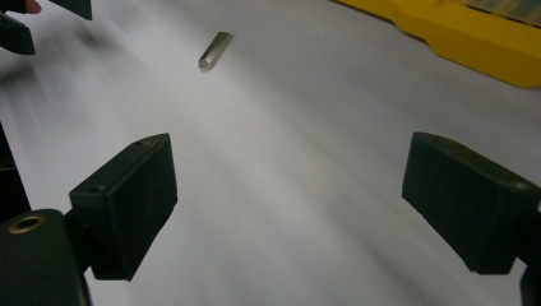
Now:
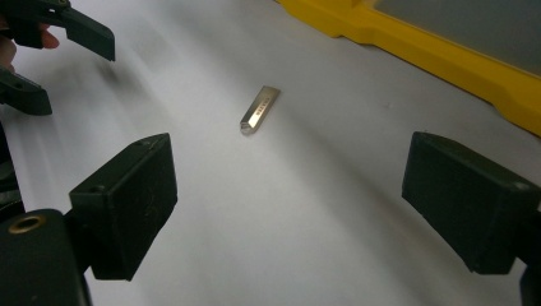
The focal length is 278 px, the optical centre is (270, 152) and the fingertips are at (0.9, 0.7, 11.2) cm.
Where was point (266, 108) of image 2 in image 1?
[221, 48]
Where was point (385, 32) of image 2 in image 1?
out of view
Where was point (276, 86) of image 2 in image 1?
[229, 31]
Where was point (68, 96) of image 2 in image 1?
[50, 59]
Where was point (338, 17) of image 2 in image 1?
out of view
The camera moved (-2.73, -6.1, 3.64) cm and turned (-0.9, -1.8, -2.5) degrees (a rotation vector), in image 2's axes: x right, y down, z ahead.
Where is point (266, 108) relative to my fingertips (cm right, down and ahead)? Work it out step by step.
In image 1: (221, 48)
Lens distortion: small
Without the rotation = (221, 48) rotated by (0.9, 1.8, 2.5) degrees = (234, 42)
Parallax in y = 42 - 108 = -66 px
Pixels from centre = 42 - 152 = -110 px
Depth = (focal length · move down - pixels from centre · move ahead) / parallax = (278 · (-6.1) - (-110) · 3.64) / (-66) = (-1695.8 - (-400.4)) / (-66) = -1295.4 / (-66) = 19.6 cm
Right of the camera = (x - centre x) · depth / focal length = (266 - 270) · 19.6 / 278 = -0.3 cm
Down from the camera = (y - centre y) · depth / focal length = (108 - 152) · 19.6 / 278 = -3.1 cm
Offset = (right, down, depth) - fingertips = (-0.3, -3.1, 19.6) - (0.9, 0.7, 11.2) = (-1.2, -3.8, 8.4) cm
Between the fingers? no
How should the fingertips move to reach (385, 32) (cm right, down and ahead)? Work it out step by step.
In image 1: out of view, so can't triangulate
Depth by eye ≈ 16.5 cm
Right of the camera = (x - centre x) · depth / focal length = (385 - 270) · 16.5 / 278 = 6.8 cm
Down from the camera = (y - centre y) · depth / focal length = (32 - 152) · 16.5 / 278 = -7.1 cm
Offset = (right, down, depth) - fingertips = (6.8, -7.1, 16.5) - (0.9, 0.7, 11.2) = (5.9, -7.8, 5.3) cm
Between the fingers? no
